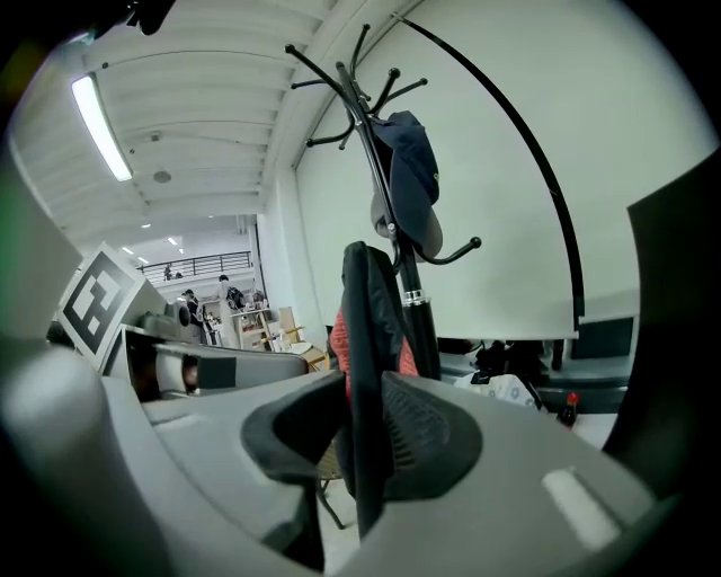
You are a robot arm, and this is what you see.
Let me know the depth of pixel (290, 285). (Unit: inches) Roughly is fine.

65 in.

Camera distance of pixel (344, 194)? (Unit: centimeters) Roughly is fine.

Somewhere near 104 cm.

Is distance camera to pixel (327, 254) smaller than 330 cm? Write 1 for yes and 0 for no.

1

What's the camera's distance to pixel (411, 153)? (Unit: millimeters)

It's about 194 mm away.

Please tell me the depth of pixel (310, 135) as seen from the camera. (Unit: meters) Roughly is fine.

Roughly 1.31 m.

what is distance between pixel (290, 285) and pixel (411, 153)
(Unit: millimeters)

About 1667 mm, straight-line.

